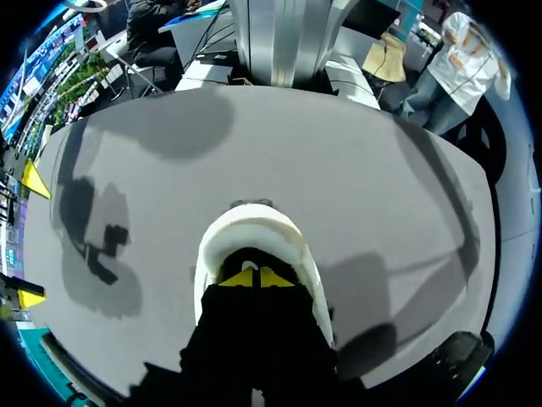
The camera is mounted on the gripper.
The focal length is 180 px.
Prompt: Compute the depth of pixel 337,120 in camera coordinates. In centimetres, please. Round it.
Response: The depth is 23 centimetres.

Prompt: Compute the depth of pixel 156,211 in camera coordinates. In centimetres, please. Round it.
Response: The depth is 19 centimetres.

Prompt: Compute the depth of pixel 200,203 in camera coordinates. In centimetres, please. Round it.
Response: The depth is 19 centimetres.

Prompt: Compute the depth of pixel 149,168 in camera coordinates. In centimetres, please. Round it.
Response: The depth is 21 centimetres.

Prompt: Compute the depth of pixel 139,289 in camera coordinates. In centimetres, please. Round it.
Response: The depth is 16 centimetres.

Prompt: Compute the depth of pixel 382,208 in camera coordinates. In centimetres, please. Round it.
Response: The depth is 20 centimetres.

